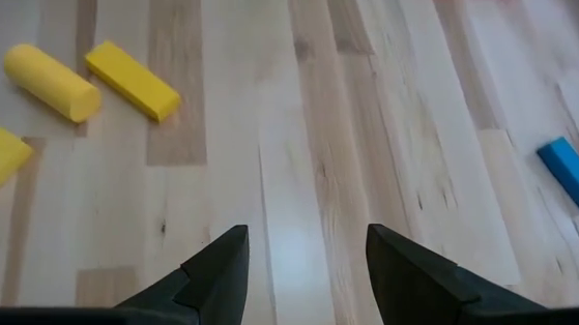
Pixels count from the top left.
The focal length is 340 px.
| width (the yellow cylinder) | 30 millimeters |
